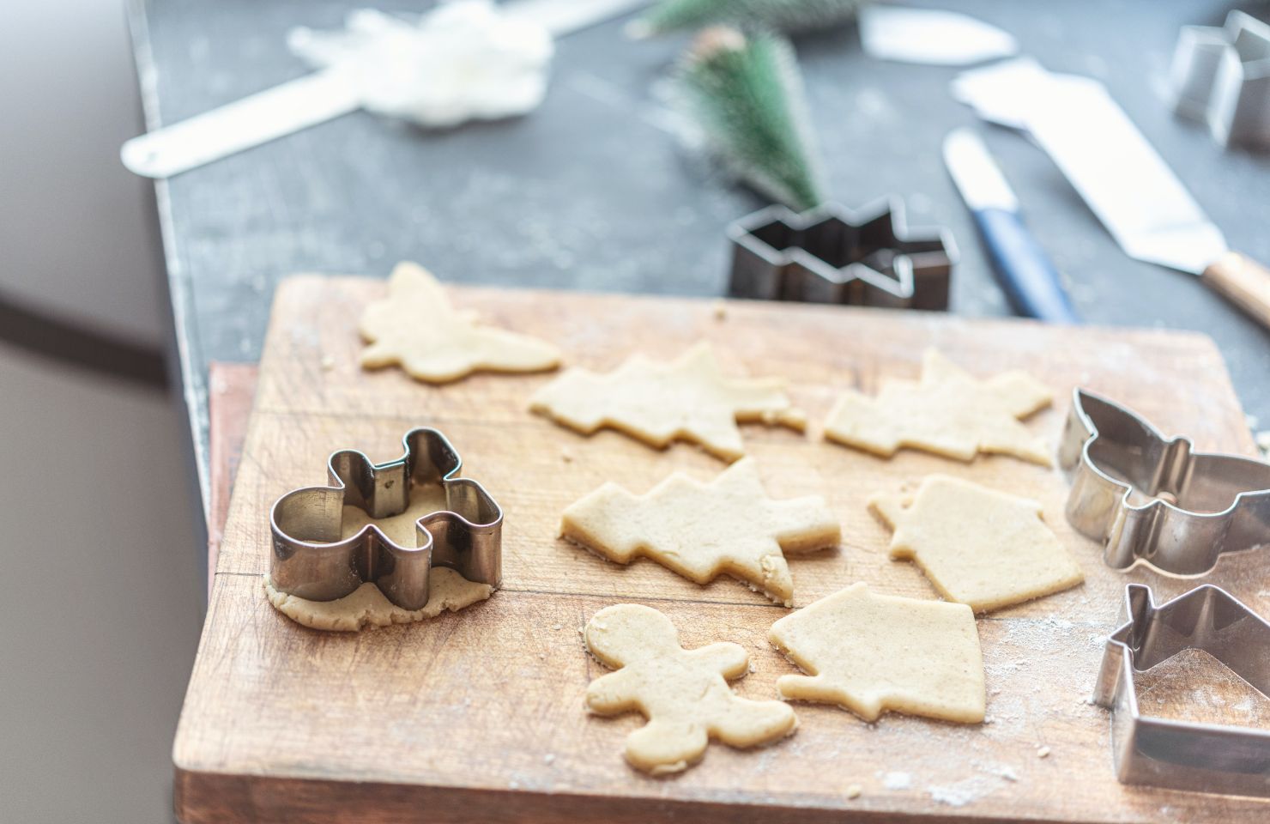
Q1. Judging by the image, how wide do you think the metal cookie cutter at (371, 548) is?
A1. About 4.0 centimetres

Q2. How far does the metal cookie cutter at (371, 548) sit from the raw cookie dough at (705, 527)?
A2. About 8.8 centimetres

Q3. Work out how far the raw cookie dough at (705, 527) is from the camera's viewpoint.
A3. About 50.5 centimetres

